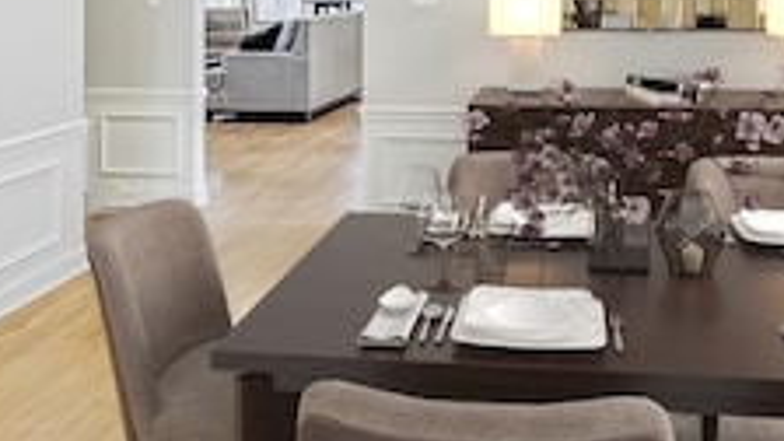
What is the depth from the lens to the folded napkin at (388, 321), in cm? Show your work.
Edge pixels: (360, 346), (426, 294)
Physical size across the line of sight ≈ 14.1 cm
Apparent size = √((426 − 360)² + (346 − 294)²) = 84 px
Focal length ≈ 980 px
Distance from the camera = focal length × physical size ÷ apparent size = 980 × 14.1 ÷ 84 = 164.5 cm
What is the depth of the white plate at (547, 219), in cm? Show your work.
Edge pixels: (485, 220), (595, 224)
Physical size across the line of sight ≈ 26.0 cm
Apparent size = √((595 − 485)² + (224 − 220)²) = 110 px
Distance from the camera = focal length × physical size ÷ apparent size = 980 × 26.0 ÷ 110 = 231.6 cm
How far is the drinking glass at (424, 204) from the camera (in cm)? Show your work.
Edge pixels: (422, 169), (431, 251)
Physical size across the line of sight ≈ 17.4 cm
Apparent size = √((431 − 422)² + (251 − 169)²) = 82 px
Distance from the camera = focal length × physical size ÷ apparent size = 980 × 17.4 ÷ 82 = 208.0 cm
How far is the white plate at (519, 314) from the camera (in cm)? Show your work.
Edge pixels: (454, 316), (608, 322)
Physical size across the line of sight ≈ 26.1 cm
Apparent size = √((608 − 454)² + (322 − 316)²) = 154 px
Distance from the camera = focal length × physical size ÷ apparent size = 980 × 26.1 ÷ 154 = 166.1 cm
